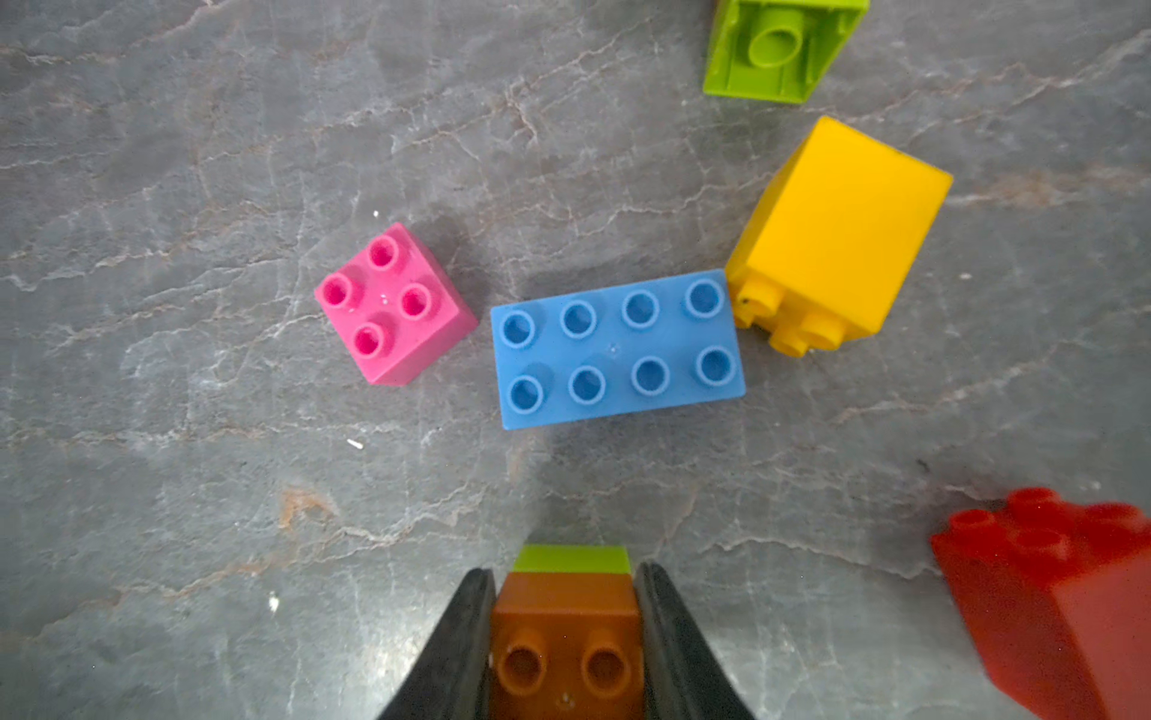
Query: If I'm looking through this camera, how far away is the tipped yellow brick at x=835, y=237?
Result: about 9cm
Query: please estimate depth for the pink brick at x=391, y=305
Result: about 11cm
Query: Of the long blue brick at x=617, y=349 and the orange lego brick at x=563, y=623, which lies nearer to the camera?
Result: the orange lego brick
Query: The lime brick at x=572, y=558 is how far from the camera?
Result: about 11cm
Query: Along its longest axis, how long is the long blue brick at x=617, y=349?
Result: about 6cm
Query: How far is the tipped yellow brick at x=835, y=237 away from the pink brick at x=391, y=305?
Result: about 11cm
